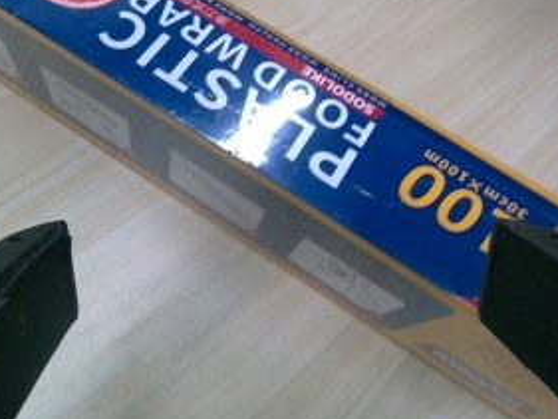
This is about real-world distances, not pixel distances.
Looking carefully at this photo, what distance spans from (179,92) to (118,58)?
2.1cm

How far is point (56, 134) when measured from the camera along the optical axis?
0.538 feet

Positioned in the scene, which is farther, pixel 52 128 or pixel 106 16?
pixel 52 128

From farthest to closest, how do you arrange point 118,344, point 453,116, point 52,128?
point 453,116
point 52,128
point 118,344

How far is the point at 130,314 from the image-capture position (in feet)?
0.47

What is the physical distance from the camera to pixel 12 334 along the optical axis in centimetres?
6.4

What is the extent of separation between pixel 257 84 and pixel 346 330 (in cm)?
9.4

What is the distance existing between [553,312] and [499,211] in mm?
60

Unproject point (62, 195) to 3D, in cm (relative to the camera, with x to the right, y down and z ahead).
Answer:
(-8.2, -0.5, 15.5)

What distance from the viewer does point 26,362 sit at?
0.225 ft

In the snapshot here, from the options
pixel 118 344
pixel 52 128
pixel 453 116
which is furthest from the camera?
pixel 453 116

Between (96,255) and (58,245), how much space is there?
0.07 metres

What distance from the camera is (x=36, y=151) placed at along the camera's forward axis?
0.16 metres

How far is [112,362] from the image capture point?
0.14 metres

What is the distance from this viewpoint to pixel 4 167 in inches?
6.03

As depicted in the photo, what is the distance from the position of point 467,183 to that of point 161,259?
10.4 cm

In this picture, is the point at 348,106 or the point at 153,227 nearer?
the point at 348,106

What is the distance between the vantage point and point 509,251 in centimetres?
8.6

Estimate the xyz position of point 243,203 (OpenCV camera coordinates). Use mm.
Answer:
(-12, -2, 141)

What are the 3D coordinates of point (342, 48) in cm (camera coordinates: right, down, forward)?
(3.2, -8.2, 22.2)

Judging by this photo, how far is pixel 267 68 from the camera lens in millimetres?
132

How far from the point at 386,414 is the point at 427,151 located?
9.1 cm

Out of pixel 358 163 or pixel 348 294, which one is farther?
pixel 348 294
